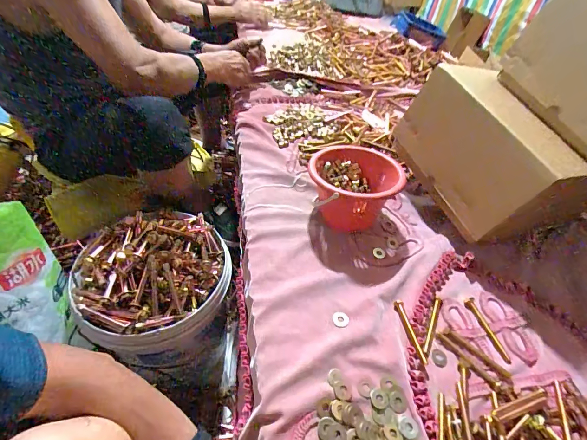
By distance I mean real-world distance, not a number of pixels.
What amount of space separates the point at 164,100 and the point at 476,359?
745mm

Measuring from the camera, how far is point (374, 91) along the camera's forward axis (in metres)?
1.024

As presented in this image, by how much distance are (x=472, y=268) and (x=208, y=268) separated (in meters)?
0.515

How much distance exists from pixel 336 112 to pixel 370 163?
317 mm

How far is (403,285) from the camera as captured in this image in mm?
567

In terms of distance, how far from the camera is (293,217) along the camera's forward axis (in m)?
0.655

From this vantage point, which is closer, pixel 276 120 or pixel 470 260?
pixel 470 260

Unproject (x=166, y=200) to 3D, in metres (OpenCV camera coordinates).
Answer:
(-0.372, -0.056, 0.954)

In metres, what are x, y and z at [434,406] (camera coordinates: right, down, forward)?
(0.191, 0.253, 0.441)

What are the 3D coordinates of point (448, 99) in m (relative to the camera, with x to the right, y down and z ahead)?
(0.322, -0.250, 0.675)

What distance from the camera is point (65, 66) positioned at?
2.167 ft

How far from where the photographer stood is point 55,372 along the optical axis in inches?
12.04

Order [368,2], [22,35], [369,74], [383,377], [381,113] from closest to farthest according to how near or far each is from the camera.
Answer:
1. [383,377]
2. [22,35]
3. [381,113]
4. [369,74]
5. [368,2]

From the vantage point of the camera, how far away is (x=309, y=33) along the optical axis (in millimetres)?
1416

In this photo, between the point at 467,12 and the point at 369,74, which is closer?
the point at 369,74

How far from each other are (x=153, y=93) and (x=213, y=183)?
321 mm

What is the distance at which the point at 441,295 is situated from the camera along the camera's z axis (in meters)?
0.568

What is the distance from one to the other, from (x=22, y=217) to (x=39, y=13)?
37.0cm

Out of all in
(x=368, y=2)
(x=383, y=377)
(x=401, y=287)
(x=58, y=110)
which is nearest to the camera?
(x=383, y=377)

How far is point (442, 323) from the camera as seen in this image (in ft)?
1.747

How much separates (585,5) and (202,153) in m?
0.850

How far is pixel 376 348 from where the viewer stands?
48.8 centimetres

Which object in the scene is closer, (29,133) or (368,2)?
(29,133)
